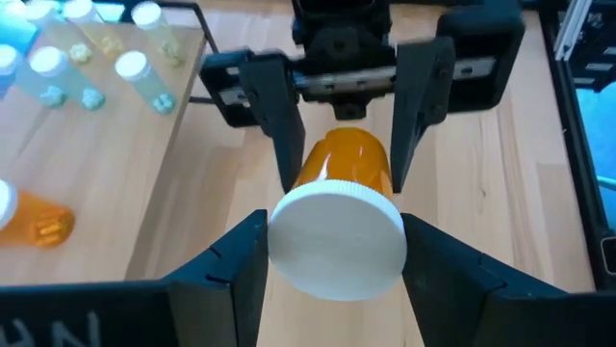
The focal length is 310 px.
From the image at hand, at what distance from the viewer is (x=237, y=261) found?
6.9 cm

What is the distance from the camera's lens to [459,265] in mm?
68

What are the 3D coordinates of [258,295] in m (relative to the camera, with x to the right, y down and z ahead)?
(-0.012, 0.028, 0.073)

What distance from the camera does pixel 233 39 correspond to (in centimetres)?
54.7

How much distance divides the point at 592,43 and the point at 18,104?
909mm

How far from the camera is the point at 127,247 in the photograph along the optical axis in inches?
10.59

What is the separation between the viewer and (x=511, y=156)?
0.448 metres

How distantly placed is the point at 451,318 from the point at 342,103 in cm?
16.8

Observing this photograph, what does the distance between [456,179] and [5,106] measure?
0.541 meters

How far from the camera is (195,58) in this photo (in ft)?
1.121

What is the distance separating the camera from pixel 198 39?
351 mm

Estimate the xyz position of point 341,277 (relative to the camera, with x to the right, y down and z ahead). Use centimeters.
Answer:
(1.0, 3.3, 10.4)

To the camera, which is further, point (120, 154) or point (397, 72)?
point (120, 154)

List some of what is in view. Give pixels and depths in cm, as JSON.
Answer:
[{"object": "orange bottle", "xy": [28, 221], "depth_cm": 23.5}]

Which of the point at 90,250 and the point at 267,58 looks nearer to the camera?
the point at 267,58

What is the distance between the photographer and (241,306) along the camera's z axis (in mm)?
63

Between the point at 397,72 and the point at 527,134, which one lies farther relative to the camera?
the point at 527,134

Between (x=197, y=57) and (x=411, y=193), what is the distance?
0.319 metres
